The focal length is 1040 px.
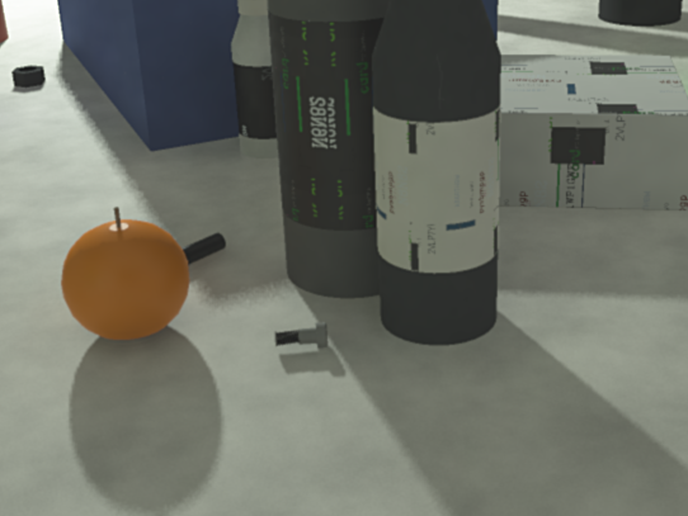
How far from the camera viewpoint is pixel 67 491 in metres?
0.42

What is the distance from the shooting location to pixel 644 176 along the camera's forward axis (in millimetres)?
640

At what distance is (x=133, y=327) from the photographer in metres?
0.51

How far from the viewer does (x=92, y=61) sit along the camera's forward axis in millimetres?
963

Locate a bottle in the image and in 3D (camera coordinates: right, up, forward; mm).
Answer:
(437, 116), at (42, 63, 461)

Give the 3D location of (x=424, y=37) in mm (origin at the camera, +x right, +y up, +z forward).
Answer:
(35, 97, 452)

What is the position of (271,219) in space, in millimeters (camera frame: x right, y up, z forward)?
(-46, 24, 661)

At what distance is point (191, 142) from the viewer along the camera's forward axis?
79.6cm

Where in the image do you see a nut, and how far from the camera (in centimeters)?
(28, 76), 95.5 centimeters

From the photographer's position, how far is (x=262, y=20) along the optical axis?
72.6 centimetres

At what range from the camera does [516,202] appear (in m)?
0.66

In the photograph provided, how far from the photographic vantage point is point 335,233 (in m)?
0.55

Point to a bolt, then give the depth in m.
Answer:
(305,336), 0.511 m
